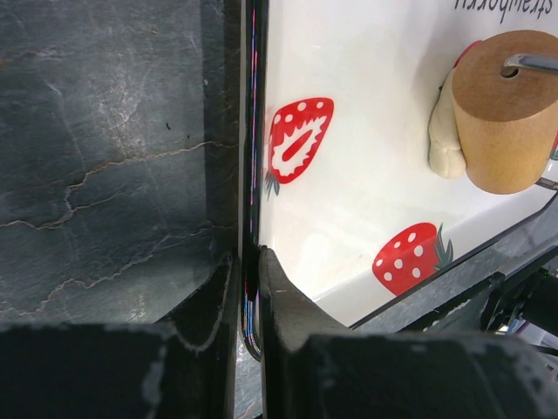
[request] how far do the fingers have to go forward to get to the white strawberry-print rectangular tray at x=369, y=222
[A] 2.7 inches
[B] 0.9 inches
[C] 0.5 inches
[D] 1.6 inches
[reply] [D]
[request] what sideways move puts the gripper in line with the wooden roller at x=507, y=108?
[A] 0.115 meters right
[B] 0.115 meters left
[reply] [A]
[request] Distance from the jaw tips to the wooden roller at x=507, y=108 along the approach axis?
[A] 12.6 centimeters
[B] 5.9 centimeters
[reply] [B]
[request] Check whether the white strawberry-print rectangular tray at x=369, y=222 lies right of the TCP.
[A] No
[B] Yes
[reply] [B]
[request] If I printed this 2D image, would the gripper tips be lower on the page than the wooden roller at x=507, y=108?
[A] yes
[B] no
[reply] [A]
